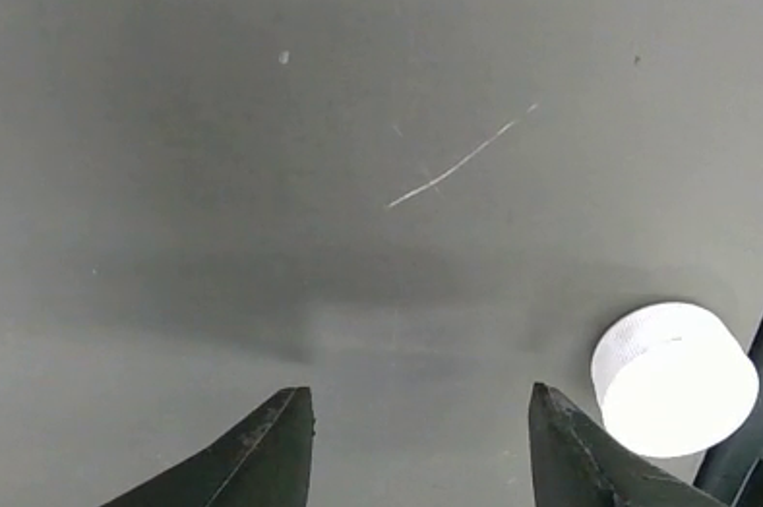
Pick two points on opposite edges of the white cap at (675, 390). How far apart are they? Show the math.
True size ≈ 3.2 cm
Endpoints: (631, 314), (708, 446)
Size in the image = √((708 − 631)² + (446 − 314)²) = 153 px
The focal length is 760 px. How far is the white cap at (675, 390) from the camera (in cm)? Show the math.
Distance = focal length × true size ÷ size in the image = 760 × 3.2 ÷ 153 = 15.9 cm
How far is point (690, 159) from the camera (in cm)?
13.7
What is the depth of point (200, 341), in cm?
15.6
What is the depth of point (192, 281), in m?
0.148
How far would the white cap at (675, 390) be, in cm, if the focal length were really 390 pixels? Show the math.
Distance = focal length × true size ÷ size in the image = 390 × 3.2 ÷ 153 = 8.2 cm
